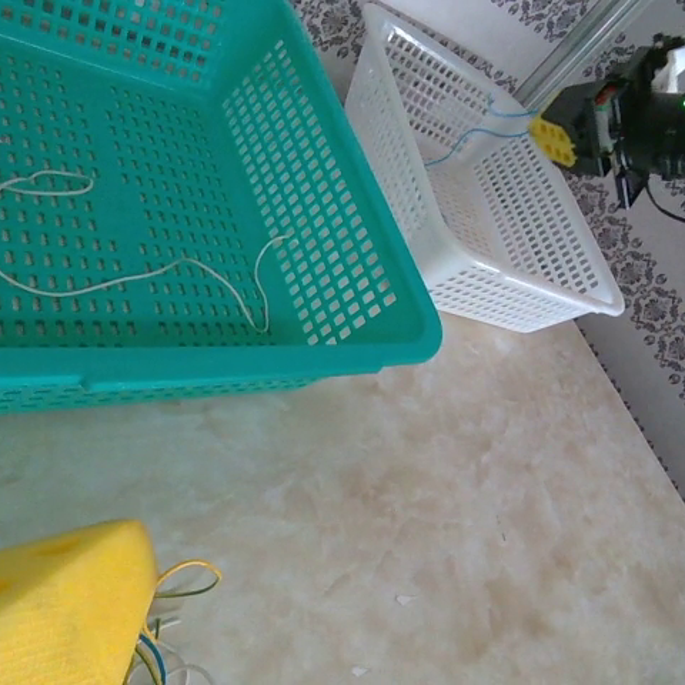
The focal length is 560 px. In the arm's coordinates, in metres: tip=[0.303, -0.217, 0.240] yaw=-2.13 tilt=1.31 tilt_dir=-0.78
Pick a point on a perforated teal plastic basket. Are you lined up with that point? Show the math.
Perforated teal plastic basket: pixel (338, 244)
Where the gripper would land if it went straight down: below the image
Gap right in the image ≈ 0.033 m
Gap up in the image ≈ 0.275 m
Image right, in the arm's axes = (cos(yaw), sin(yaw)) = (cos(-2.13), sin(-2.13)) = (-0.531, -0.848)
Image up, in the arm's axes = (-sin(yaw), cos(yaw)) = (0.848, -0.531)
Move = gap right × image right + gap up × image up = 0.033 × (-0.531, -0.848) + 0.275 × (0.848, -0.531) = (0.216, -0.174) m
New position = tip + move = (0.303, -0.217) + (0.216, -0.174) = (0.519, -0.391) m
Distance to move = √(0.216² + (-0.174)²) = 0.277 m
Lined up (within 0.02 m)? 0.277 ≥ 0.02, so no
